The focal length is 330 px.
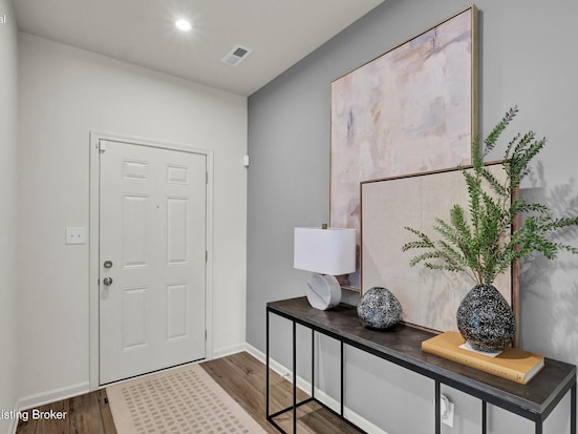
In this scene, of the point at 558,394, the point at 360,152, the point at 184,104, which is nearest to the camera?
the point at 558,394

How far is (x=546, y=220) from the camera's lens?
3.90 ft

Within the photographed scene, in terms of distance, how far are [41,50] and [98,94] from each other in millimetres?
412

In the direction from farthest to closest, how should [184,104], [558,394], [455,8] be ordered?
[184,104]
[455,8]
[558,394]

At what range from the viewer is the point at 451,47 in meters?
1.54

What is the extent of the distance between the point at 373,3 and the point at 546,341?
191 centimetres

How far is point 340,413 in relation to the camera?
6.99 feet

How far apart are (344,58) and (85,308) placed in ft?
8.47

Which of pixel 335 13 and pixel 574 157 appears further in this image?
pixel 335 13

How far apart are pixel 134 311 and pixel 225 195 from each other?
49.3 inches

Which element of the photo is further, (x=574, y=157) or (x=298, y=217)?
(x=298, y=217)

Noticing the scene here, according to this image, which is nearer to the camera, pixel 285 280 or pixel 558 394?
pixel 558 394

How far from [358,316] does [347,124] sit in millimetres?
1174

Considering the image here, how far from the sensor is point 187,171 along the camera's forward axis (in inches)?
115

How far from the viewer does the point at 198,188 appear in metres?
2.98

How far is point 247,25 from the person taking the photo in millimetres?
2147

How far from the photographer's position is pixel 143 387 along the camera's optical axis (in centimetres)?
251

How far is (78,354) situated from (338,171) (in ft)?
7.59

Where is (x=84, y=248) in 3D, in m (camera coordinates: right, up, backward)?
(-1.53, -0.24, -2.46)

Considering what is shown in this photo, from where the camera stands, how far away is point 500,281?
4.40ft

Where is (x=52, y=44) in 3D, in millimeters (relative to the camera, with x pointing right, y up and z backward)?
(-1690, 1231, -2354)

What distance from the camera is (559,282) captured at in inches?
48.9

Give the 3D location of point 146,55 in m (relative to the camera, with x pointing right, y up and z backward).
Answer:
(-1.10, 1.25, -2.54)
